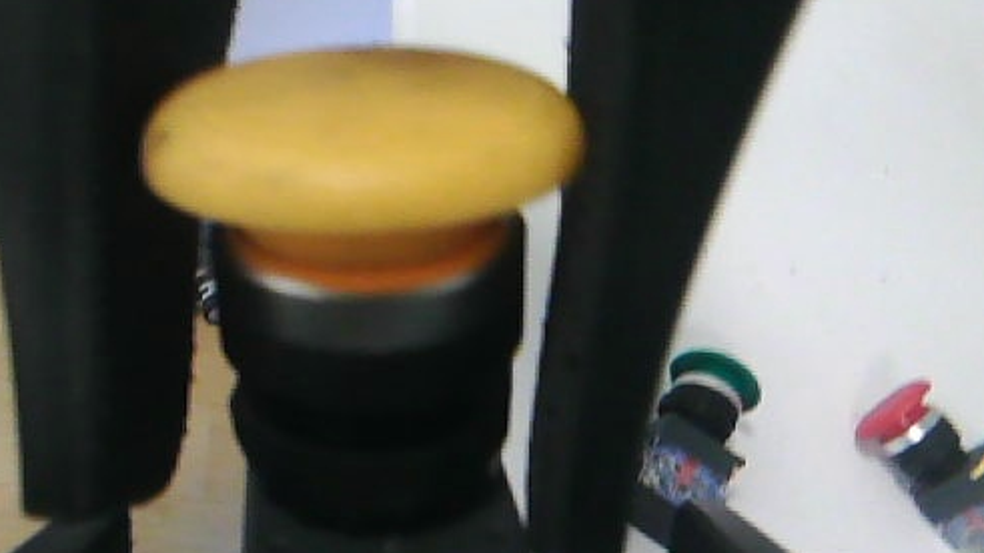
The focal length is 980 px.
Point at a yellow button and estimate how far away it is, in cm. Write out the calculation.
Position in the image: (349, 141)
Edges: (144, 150), (582, 132)
Span in the image = √((582 − 144)² + (150 − 132)²) = 438 px
Actual span ≈ 3.9 cm
Depth = focal length × actual span ÷ span in the image = 980 × 3.9 ÷ 438 = 8.7 cm
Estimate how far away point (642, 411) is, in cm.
9.6
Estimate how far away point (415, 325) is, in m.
0.088
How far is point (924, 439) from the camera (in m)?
0.415
